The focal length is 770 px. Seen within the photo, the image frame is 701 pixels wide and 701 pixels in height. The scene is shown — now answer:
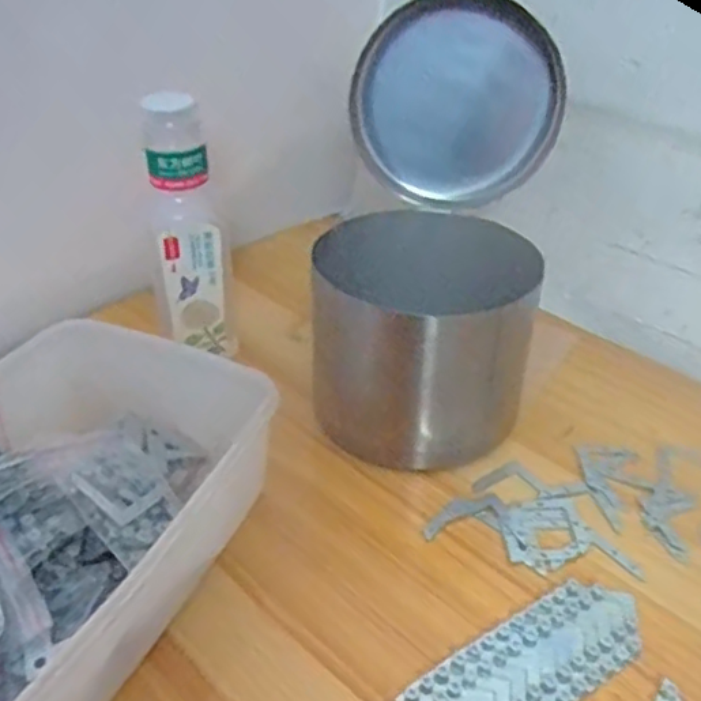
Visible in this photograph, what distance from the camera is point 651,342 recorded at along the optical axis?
0.62m

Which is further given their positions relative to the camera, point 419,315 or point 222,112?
point 222,112

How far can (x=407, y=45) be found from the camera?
51.9cm

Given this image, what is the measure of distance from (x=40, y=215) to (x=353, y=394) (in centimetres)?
24.6

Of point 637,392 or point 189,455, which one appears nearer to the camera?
point 189,455

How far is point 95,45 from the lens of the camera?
427mm

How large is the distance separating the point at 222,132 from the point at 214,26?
0.10 m

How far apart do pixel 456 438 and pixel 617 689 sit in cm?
16.8

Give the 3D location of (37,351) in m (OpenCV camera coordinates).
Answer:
(-0.203, 0.001, 0.496)

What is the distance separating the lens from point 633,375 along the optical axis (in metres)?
0.62

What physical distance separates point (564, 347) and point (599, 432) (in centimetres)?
9.1

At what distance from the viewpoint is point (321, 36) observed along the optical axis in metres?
0.65

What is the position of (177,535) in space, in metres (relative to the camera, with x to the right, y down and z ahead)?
(-0.085, 0.091, 0.379)

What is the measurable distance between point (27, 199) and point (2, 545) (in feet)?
0.73

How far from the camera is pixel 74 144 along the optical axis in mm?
484

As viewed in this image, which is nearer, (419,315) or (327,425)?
(419,315)

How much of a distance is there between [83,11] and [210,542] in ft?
0.95

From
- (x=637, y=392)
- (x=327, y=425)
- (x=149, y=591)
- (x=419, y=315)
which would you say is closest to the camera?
(x=149, y=591)

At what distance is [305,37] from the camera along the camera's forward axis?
0.63 meters

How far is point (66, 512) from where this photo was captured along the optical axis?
409mm

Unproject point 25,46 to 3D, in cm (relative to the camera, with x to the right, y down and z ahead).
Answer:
(-15.5, -14.5, 36.2)

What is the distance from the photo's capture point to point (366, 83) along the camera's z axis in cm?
53.6

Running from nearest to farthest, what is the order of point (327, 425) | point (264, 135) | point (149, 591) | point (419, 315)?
point (149, 591)
point (419, 315)
point (327, 425)
point (264, 135)
